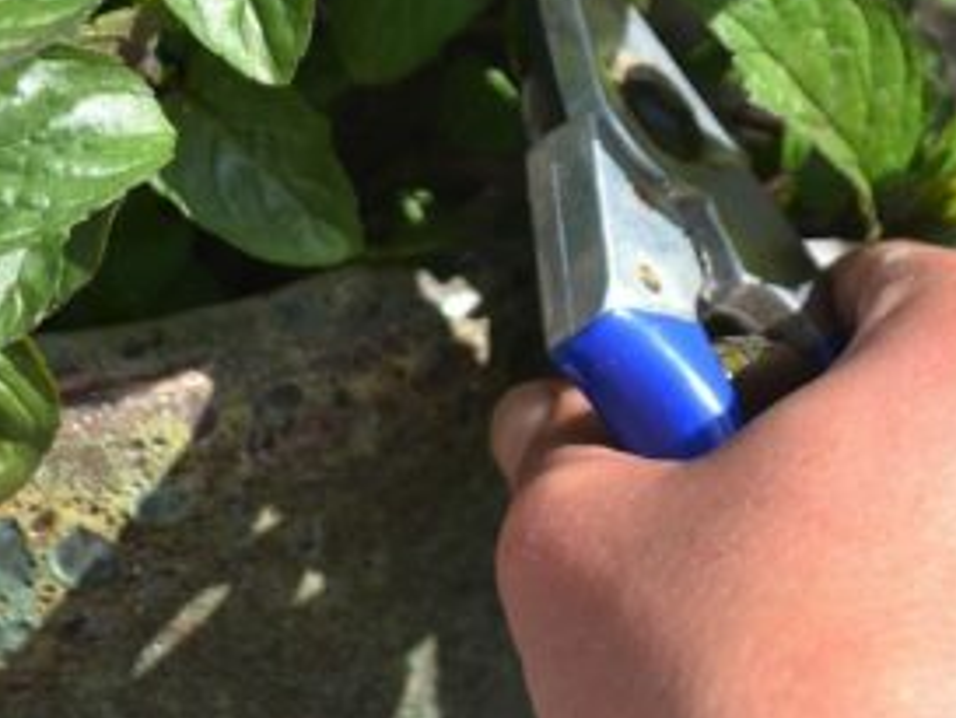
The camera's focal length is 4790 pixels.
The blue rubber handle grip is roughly 24 mm across.
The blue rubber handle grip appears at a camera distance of 611 mm.
